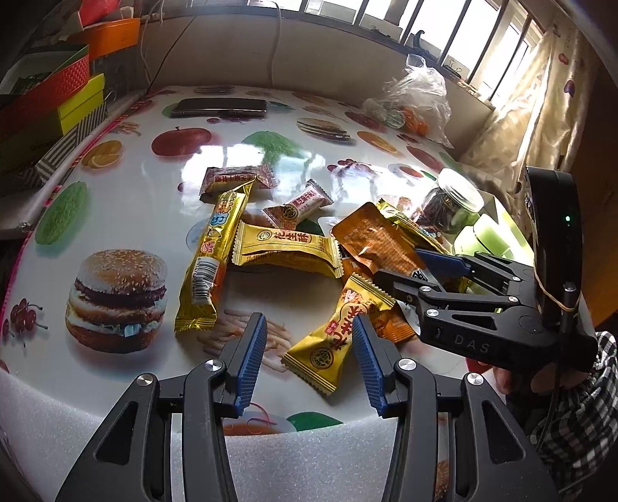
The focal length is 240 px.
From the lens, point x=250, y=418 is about 0.115 m away.
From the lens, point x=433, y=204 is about 0.261 m away.
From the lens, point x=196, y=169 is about 0.223 m away.
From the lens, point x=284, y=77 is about 0.463 m away.
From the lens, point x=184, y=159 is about 0.228 m away.
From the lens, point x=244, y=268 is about 0.172 m away.
